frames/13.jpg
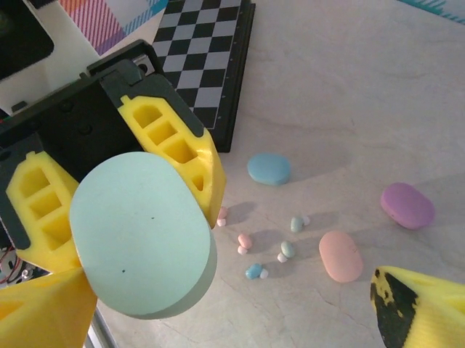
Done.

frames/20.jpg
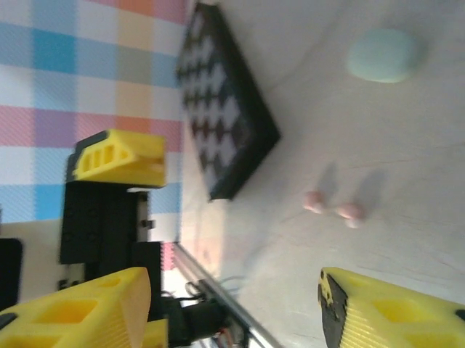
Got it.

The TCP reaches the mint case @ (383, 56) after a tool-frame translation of 12 centimeters right, 6 centimeters up and 19 centimeters forward.
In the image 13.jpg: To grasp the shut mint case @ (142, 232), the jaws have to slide left.
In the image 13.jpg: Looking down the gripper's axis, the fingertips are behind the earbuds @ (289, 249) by 21 centimeters.
